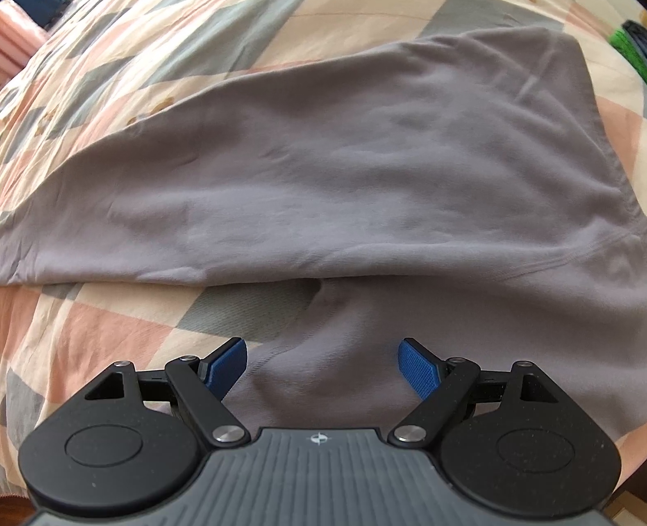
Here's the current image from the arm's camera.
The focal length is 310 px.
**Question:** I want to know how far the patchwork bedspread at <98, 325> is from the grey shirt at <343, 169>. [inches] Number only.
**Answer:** 8.9

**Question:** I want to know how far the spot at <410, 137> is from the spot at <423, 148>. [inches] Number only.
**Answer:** 0.5

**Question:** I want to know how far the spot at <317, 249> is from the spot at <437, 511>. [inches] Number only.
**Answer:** 5.5

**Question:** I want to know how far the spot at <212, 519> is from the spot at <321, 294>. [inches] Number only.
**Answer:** 5.4

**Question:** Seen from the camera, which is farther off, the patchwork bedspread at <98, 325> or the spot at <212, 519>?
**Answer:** patchwork bedspread at <98, 325>

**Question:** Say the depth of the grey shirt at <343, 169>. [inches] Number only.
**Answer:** 7.4

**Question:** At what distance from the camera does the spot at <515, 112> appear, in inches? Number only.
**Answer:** 6.5

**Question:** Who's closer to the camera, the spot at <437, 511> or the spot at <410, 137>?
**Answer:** spot at <437, 511>

